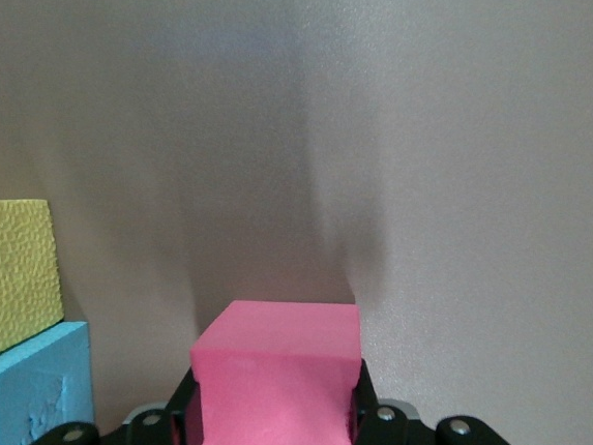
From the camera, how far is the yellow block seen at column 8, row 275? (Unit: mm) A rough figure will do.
164 mm.
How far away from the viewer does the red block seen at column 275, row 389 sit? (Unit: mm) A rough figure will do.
133 mm.
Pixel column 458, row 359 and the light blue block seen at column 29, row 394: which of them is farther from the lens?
Pixel column 458, row 359.
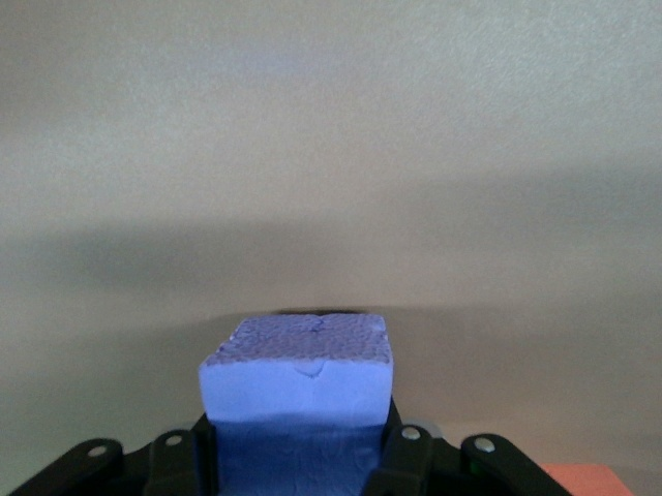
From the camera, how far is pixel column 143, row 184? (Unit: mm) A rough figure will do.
180 mm.
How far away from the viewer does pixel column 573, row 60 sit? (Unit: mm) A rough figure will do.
157 mm.
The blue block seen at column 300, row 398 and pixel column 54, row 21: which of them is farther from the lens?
Pixel column 54, row 21.
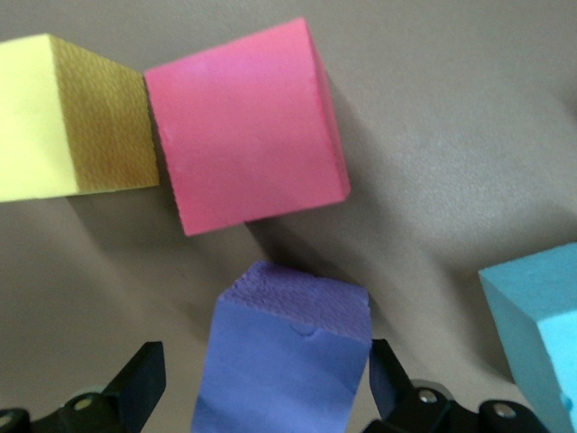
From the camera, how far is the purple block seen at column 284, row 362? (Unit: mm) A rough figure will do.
119 mm.
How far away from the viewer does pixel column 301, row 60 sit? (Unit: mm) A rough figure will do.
110 mm.
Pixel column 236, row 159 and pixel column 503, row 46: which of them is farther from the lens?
Pixel column 503, row 46.
